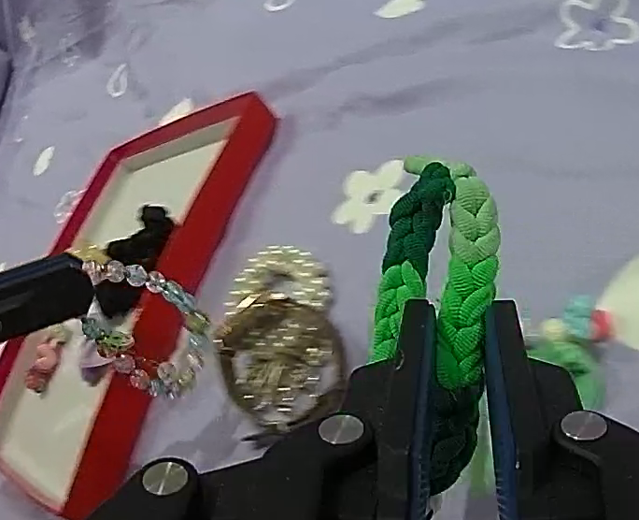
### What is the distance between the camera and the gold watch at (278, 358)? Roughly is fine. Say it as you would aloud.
ten inches

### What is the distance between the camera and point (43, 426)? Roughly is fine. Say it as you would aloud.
fourteen inches

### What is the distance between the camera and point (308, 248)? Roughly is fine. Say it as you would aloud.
eleven inches

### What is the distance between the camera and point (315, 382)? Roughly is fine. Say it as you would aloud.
nine inches

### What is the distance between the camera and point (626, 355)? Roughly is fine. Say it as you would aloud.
seven inches

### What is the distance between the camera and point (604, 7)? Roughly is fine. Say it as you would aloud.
ten inches

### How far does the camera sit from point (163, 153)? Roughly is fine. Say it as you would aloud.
eighteen inches

